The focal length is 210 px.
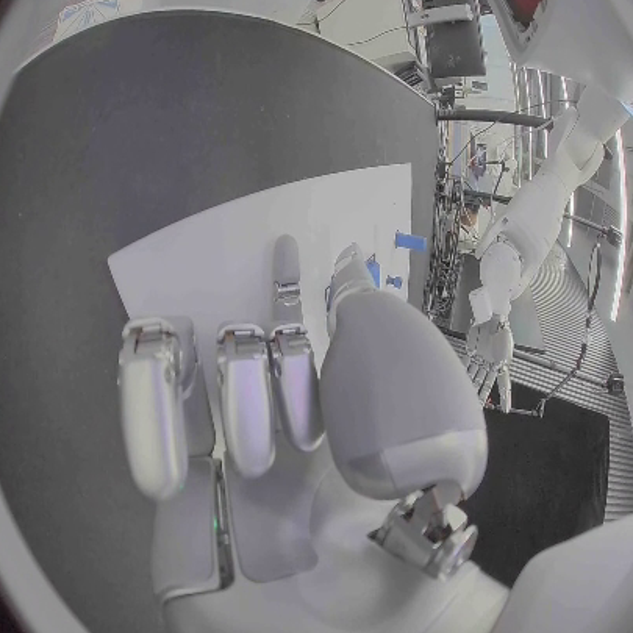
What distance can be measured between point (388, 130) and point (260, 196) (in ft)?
0.705

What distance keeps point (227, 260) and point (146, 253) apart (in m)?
0.042

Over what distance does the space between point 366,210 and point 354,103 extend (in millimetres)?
89

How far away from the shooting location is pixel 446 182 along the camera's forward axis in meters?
0.538

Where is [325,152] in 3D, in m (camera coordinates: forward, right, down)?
(0.146, 0.006, -0.104)

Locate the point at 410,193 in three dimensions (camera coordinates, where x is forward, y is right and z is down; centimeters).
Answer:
(31.3, 16.0, -16.9)

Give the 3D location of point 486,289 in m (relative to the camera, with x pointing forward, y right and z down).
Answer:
(0.303, 0.308, -0.034)

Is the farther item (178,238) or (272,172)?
(272,172)

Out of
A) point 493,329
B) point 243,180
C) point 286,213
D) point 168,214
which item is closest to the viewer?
point 168,214

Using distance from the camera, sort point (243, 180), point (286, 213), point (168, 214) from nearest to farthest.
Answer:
point (168, 214)
point (243, 180)
point (286, 213)

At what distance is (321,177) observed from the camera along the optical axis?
0.483 ft

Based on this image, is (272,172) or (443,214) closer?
(272,172)

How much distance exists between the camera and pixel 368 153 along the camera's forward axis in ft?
0.634

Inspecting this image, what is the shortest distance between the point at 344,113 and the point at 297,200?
9.3cm

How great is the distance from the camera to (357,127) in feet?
0.557

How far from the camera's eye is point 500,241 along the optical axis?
300 millimetres

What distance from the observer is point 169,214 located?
0.258ft

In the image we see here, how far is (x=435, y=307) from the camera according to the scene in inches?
29.85

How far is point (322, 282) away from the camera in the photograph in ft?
0.552

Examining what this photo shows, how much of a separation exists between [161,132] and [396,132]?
0.960 ft

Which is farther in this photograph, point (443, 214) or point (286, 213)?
point (443, 214)

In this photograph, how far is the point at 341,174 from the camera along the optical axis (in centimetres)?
16.4

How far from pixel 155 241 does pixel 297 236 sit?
0.089 metres
